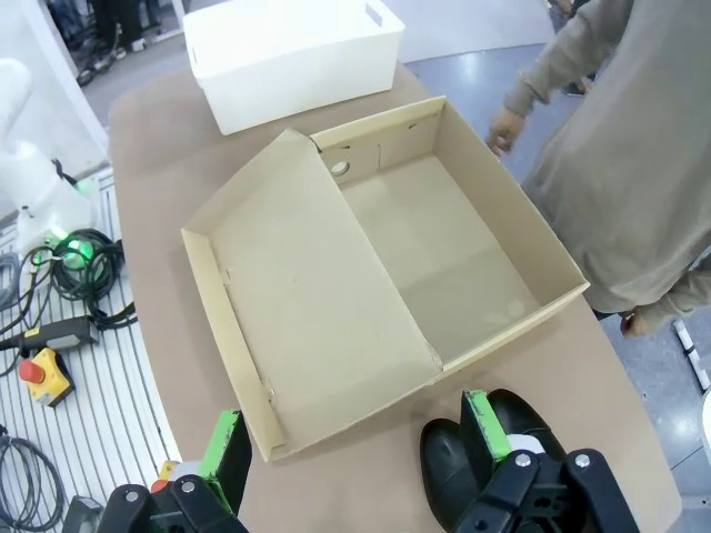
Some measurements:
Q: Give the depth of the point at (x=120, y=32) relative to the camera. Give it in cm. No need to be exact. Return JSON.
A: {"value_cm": 222}
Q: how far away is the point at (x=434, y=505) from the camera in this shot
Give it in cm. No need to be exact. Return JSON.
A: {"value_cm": 41}
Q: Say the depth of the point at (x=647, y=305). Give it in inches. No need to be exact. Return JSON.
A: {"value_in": 25}
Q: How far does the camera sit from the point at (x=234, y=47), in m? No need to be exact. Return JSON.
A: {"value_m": 0.68}
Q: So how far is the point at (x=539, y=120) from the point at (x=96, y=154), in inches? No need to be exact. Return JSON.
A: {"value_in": 94}
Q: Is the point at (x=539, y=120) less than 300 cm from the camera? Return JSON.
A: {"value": true}
